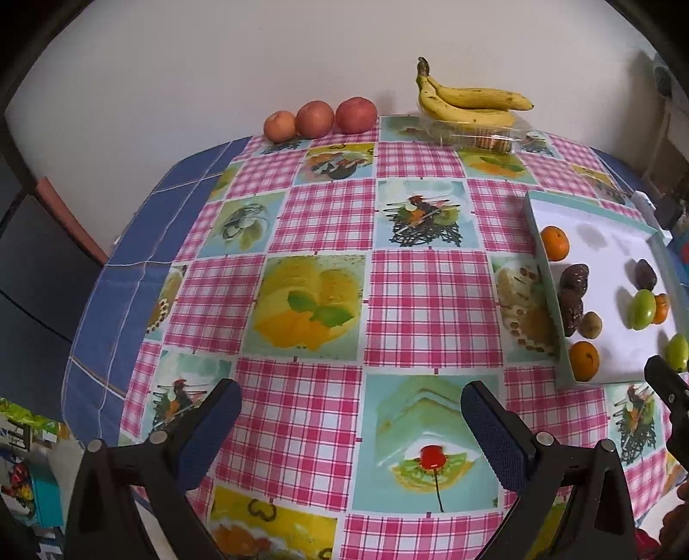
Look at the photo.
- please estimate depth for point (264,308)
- 26.4 cm
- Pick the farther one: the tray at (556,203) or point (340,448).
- The tray at (556,203)
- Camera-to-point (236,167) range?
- 42.5 cm
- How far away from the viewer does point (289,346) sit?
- 23.9 cm
